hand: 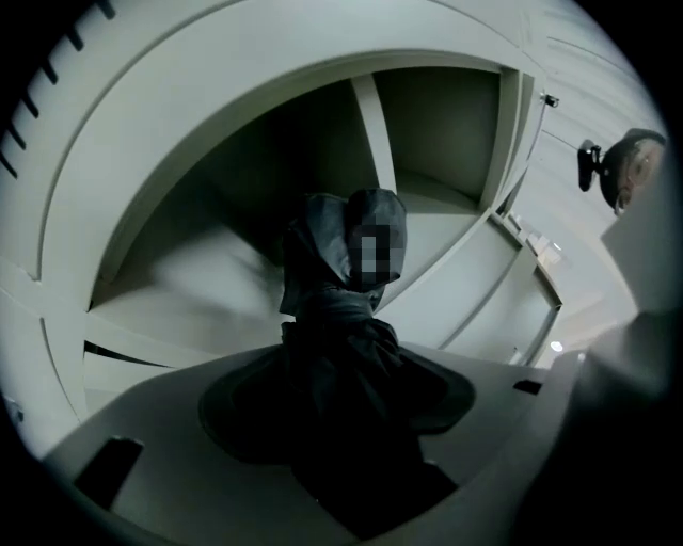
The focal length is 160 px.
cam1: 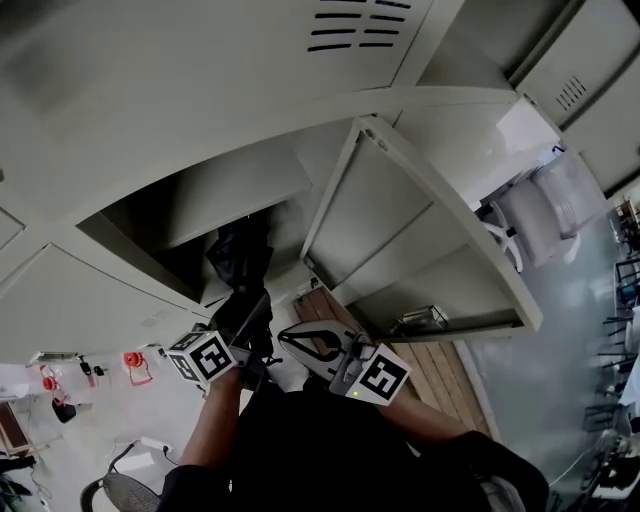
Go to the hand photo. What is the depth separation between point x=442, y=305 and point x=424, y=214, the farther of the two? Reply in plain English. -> 8.1 centimeters farther.
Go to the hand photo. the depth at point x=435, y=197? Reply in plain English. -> About 31.2 centimeters.
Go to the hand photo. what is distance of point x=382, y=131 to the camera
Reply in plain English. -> 10.7 centimeters from the camera.
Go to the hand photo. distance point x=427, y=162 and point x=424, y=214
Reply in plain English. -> Estimated: 13.3 centimeters.
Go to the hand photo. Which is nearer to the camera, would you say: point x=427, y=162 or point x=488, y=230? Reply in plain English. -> The nearer one is point x=488, y=230.
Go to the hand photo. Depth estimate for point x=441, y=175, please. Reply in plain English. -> I'd say 29.1 centimeters.
